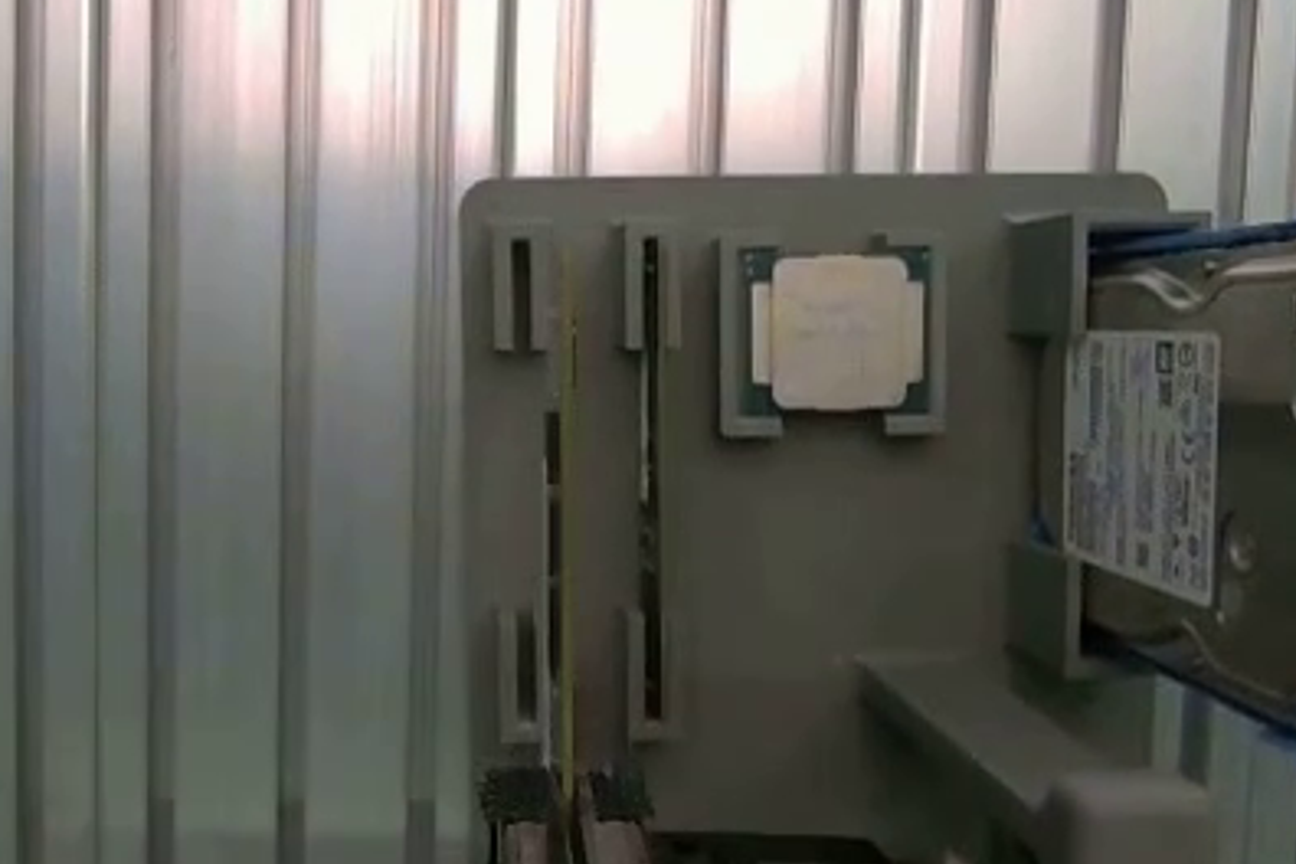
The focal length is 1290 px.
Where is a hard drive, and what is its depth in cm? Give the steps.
Location: (1274, 512)
Edges: (1279, 240), (1279, 724)
Size in the image = 724 - 240 = 484 px
True size ~ 10.1 cm
Depth = focal length * true size / size in the image = 1290 * 10.1 / 484 = 26.9 cm
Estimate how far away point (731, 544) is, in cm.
37.8
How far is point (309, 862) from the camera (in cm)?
39.2
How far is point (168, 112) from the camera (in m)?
0.377
